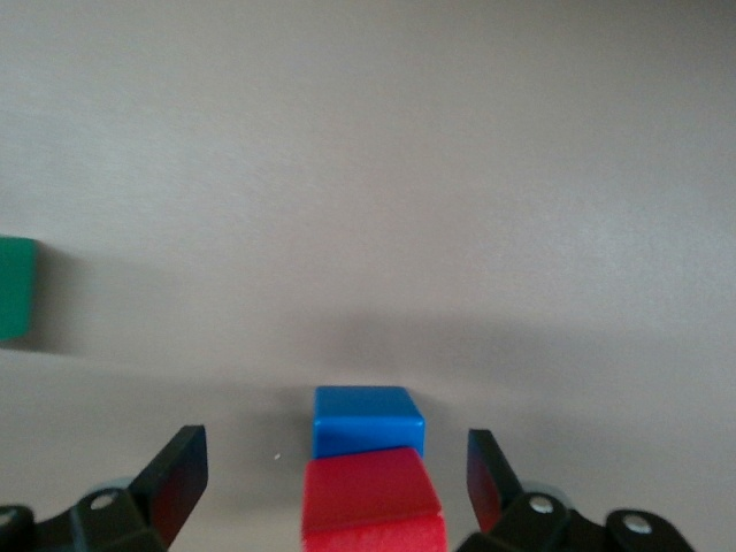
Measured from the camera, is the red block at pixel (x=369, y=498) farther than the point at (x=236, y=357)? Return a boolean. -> false
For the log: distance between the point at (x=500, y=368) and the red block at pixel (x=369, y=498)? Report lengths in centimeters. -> around 11.9 cm
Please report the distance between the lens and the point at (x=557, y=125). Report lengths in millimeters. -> around 247 mm
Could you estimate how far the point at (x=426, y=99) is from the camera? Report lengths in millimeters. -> around 239 mm
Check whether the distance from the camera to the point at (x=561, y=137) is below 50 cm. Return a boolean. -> true
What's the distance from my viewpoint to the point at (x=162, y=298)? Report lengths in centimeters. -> around 23.2 cm
